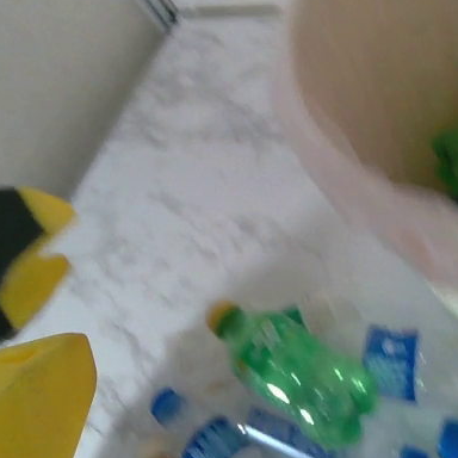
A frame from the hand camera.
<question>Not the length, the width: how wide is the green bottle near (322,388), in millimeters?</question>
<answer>55 mm</answer>
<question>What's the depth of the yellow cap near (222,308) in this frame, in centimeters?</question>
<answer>41.2 cm</answer>
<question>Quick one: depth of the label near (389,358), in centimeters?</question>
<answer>36.8 cm</answer>
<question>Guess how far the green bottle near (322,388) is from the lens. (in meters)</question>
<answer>0.332 m</answer>
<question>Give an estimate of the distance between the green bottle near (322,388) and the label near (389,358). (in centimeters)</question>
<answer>6.5 cm</answer>
